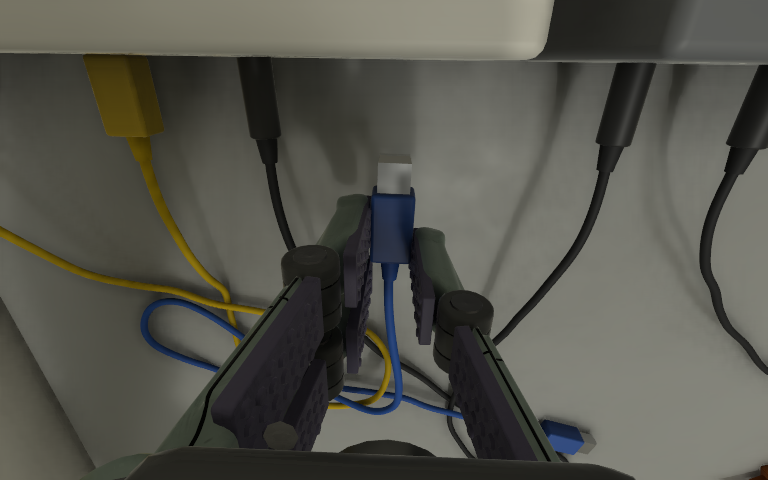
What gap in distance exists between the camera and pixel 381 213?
13.0 cm

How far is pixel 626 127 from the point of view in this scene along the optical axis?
12.9 centimetres

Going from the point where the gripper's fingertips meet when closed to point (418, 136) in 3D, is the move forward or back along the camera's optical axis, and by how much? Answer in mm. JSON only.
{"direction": "forward", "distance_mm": 46}

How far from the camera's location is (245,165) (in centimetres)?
18.7

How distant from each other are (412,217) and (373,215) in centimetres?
1.4

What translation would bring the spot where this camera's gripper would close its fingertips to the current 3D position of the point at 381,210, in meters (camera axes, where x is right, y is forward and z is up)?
(-0.003, -0.003, 0.021)

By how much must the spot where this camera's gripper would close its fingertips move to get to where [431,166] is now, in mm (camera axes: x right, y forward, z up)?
(22, 52, 48)

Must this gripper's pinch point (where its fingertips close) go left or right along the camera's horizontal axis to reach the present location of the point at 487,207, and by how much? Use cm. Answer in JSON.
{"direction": "right", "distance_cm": 5.3}

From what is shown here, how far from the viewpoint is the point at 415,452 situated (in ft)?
0.08

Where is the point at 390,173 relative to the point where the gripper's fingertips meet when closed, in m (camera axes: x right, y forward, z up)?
(0.000, -0.006, 0.034)

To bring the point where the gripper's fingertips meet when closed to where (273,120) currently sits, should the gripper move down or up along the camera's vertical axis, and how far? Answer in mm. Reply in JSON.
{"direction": "up", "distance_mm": 55}

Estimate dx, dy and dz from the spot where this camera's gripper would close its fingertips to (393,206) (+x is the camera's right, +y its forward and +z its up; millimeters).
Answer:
(1, -4, 22)

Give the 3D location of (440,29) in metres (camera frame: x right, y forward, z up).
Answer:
(0.013, 0.084, 0.049)

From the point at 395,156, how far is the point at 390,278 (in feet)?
0.16

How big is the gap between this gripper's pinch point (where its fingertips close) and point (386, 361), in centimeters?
11.4

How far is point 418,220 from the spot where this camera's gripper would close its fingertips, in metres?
0.07

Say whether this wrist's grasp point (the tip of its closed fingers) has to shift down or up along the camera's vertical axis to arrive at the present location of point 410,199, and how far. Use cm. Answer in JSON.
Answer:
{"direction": "up", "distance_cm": 2.5}

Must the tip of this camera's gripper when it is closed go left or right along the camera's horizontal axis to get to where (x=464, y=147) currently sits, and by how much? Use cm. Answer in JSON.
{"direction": "right", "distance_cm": 3.8}

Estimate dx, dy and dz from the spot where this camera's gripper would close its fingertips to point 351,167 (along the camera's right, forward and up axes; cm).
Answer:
(-1.9, 5.4, 4.8)

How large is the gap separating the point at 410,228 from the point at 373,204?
1.6cm
